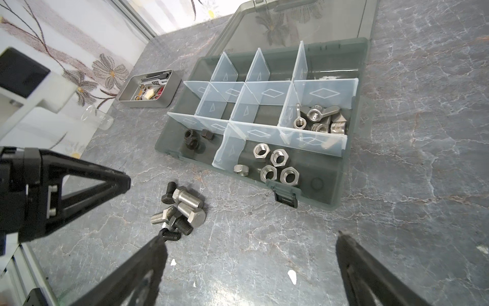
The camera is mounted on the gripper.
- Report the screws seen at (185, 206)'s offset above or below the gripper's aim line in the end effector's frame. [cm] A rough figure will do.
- It's 11 centimetres down.
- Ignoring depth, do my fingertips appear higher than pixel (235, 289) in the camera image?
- Yes.
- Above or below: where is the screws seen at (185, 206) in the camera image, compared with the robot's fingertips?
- The screws seen at (185, 206) appears above the robot's fingertips in the camera image.
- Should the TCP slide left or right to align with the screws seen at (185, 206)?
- I'd say left.
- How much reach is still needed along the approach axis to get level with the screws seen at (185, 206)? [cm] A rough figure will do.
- 14 centimetres ahead.
